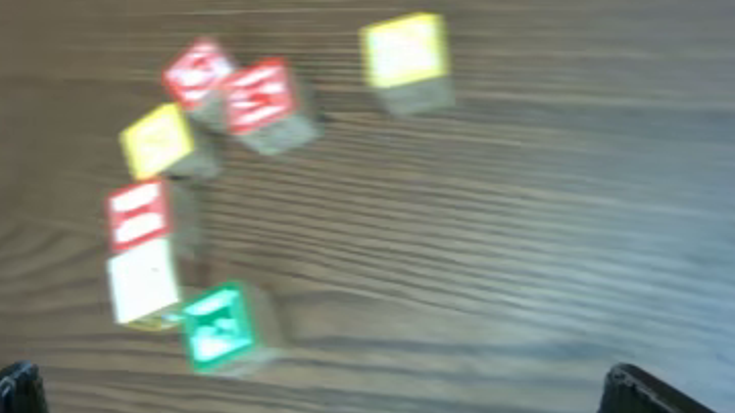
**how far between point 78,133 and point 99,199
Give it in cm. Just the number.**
5

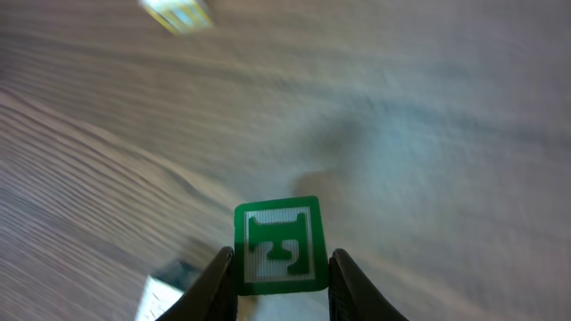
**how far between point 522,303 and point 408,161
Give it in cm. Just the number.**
10

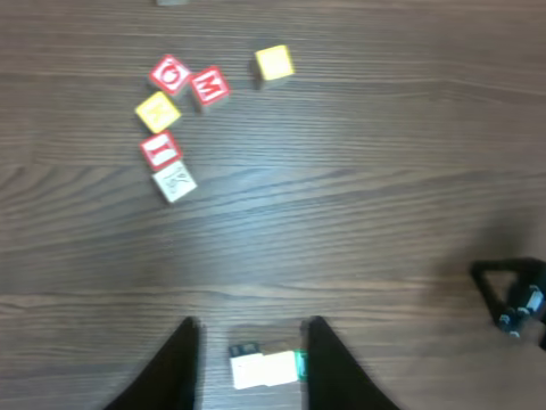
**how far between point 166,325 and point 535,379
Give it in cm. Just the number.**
43

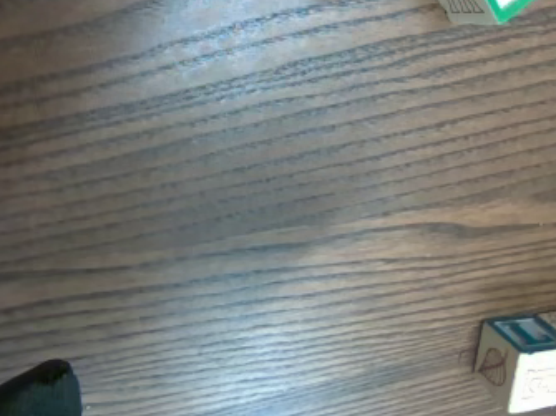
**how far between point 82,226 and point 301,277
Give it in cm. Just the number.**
8

